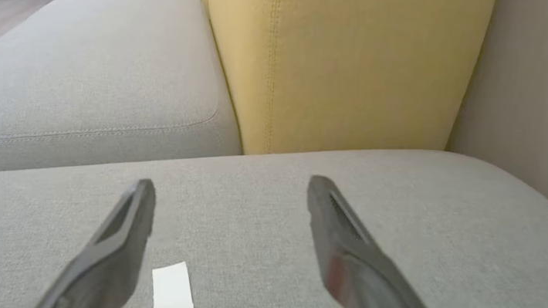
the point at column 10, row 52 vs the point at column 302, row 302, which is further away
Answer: point at column 10, row 52
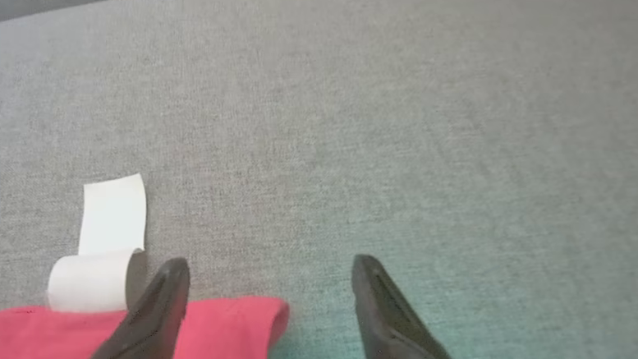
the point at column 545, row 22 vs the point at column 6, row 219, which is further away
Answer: point at column 545, row 22
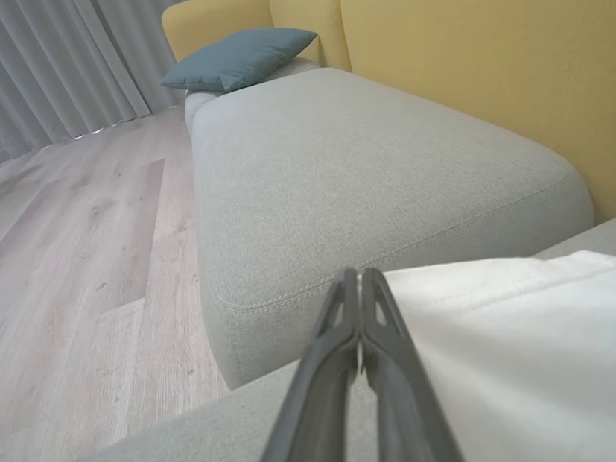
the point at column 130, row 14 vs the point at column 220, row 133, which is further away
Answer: point at column 130, row 14
